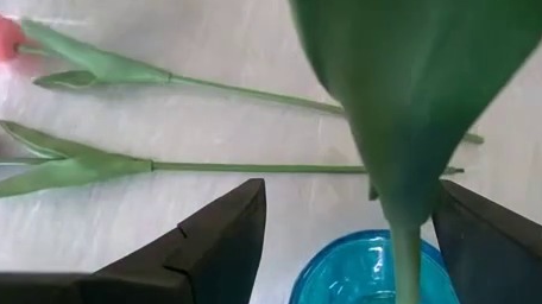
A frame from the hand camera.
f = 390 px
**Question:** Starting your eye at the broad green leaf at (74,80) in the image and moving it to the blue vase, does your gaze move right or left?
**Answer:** right

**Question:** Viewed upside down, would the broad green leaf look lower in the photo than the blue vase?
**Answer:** yes

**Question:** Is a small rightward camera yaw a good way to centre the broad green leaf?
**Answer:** no

